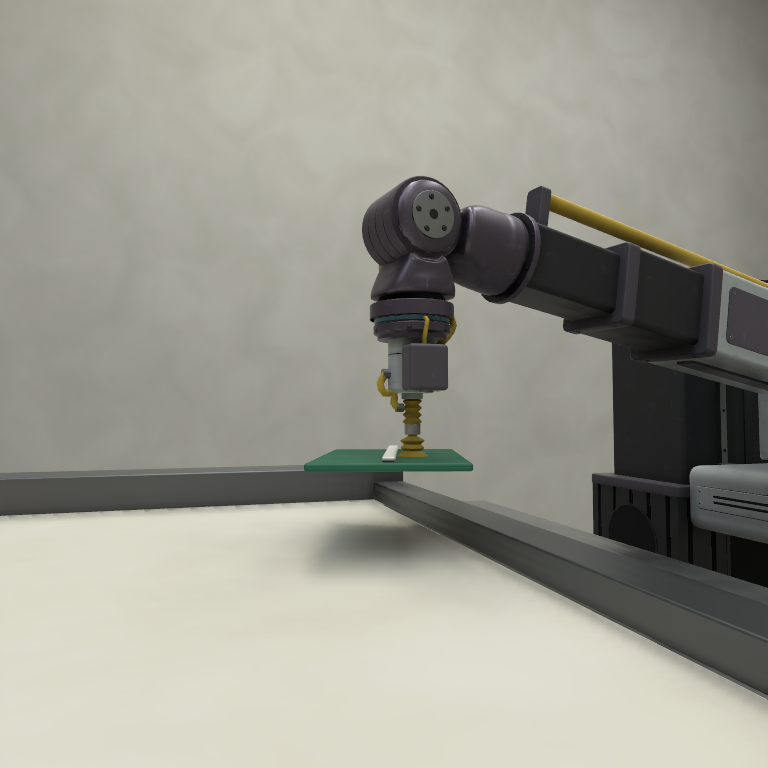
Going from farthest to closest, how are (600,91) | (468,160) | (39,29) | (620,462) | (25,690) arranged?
(600,91) > (468,160) > (39,29) > (620,462) > (25,690)

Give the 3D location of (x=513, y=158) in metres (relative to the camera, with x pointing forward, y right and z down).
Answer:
(3.579, 0.758, -1.319)

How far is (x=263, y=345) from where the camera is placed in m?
3.12

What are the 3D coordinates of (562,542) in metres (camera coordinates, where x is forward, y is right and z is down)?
(0.413, 0.120, 0.107)

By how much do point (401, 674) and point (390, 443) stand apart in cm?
303.5

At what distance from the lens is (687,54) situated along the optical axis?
398.5cm

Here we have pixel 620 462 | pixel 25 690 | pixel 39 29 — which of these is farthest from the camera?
pixel 39 29

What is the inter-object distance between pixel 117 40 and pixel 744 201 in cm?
387.8

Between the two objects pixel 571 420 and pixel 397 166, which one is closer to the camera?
pixel 397 166

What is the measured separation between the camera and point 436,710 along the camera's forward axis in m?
0.23

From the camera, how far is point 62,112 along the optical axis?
2.89 meters

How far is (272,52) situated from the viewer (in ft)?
10.48

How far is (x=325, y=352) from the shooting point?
3.21 meters

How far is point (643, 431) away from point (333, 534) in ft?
2.12

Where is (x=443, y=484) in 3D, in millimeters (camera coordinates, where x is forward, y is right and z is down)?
(3363, 327, 552)

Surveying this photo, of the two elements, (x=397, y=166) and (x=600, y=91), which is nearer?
(x=397, y=166)

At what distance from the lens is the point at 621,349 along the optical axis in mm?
1047

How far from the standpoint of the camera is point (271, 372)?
3.12 m

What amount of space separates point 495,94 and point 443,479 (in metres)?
2.24

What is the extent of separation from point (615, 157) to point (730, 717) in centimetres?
409.2

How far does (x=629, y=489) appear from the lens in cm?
98.7

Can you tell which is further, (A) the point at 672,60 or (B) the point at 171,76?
(A) the point at 672,60

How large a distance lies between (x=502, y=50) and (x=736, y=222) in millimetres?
1913
